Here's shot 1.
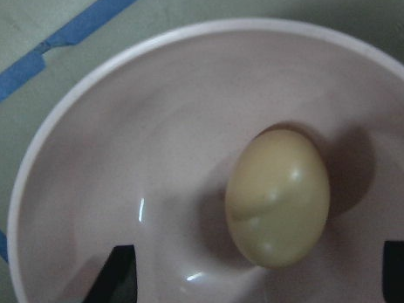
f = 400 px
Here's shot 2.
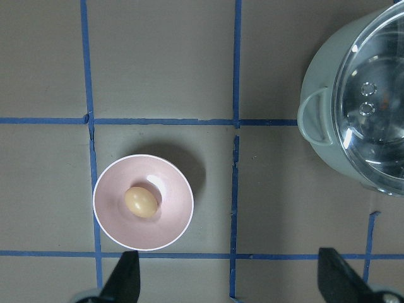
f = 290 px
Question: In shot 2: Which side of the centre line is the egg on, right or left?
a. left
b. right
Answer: a

